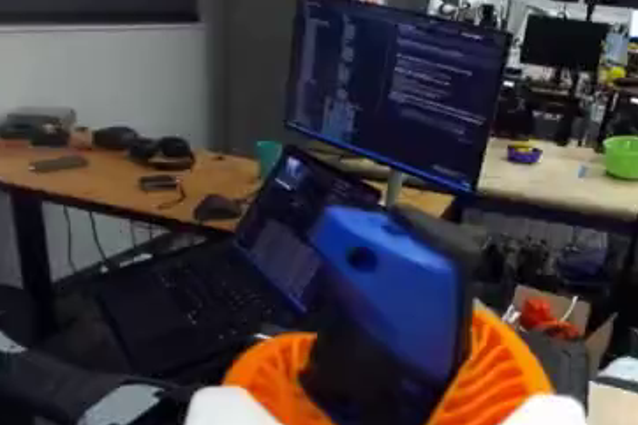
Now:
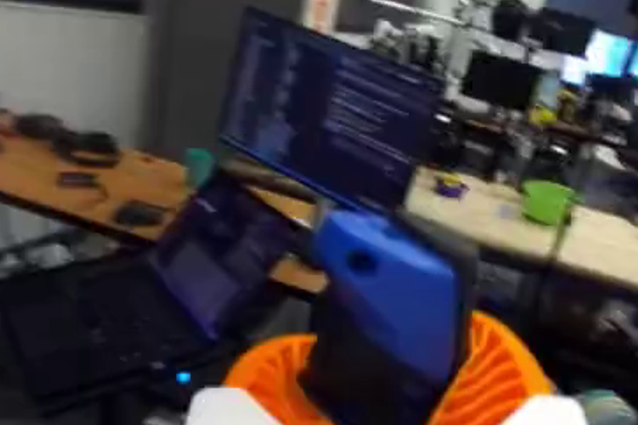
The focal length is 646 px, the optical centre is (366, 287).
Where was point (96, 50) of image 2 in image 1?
[161, 62]
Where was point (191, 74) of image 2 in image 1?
[252, 74]
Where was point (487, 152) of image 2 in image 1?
[557, 117]
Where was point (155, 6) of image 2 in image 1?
[211, 11]
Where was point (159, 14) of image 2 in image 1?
[216, 19]
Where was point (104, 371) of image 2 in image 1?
[202, 350]
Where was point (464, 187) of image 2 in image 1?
[537, 152]
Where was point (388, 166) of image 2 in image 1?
[460, 130]
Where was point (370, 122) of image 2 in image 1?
[436, 87]
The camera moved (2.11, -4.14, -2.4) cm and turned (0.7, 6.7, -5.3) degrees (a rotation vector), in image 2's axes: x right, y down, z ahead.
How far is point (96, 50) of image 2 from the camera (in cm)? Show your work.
Match in image 1: (161, 62)
Lens distortion: small
With the camera's turn undone = (161, 62) rotated by (-0.7, -6.7, 5.3) degrees = (98, 39)
Parallax in y = 39 - 50 = -11 px
Pixels from centre = 39 - 287 = -248 px
Depth = (focal length * move down - pixels from centre * move ahead) / parallax = (646 * (-4.14) - (-248) * (-2.4)) / (-11) = (-2674.44 - 595.2) / (-11) = -3269.64 / (-11) = 297.2 cm
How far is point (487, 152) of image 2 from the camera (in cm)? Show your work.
Match in image 1: (557, 117)
Lens distortion: small
With the camera's turn undone = (557, 117) rotated by (-0.7, -6.7, 5.3) degrees = (491, 144)
Parallax in y = 144 - 152 = -8 px, too small to triangulate
Depth ~ 458.2 cm
